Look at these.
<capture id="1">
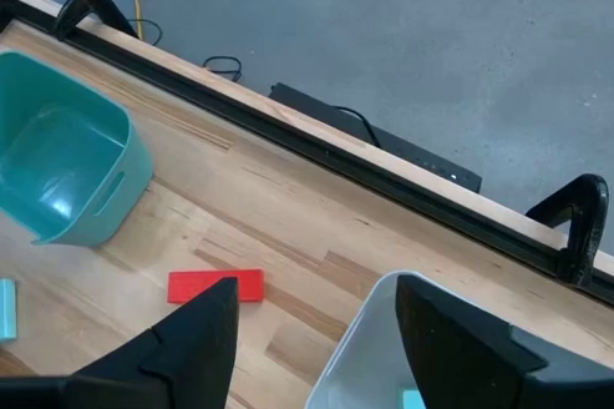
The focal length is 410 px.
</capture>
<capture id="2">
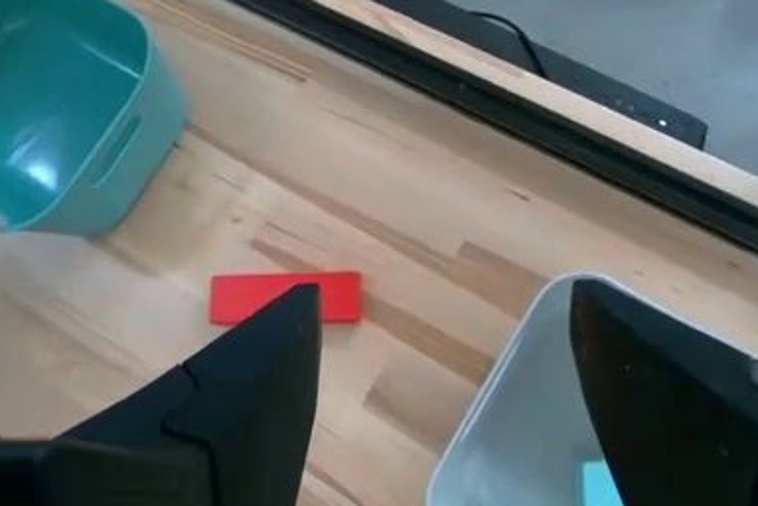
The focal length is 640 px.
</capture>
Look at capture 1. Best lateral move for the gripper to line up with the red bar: left.
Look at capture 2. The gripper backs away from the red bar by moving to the right.
